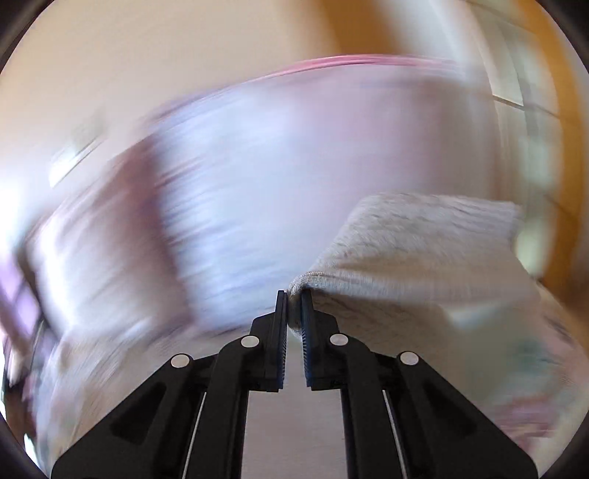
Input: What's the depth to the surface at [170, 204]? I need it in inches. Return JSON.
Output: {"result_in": 12.2}
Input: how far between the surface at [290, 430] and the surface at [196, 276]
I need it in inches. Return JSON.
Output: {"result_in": 10.4}
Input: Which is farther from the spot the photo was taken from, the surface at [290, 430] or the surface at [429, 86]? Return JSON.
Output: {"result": "surface at [429, 86]"}
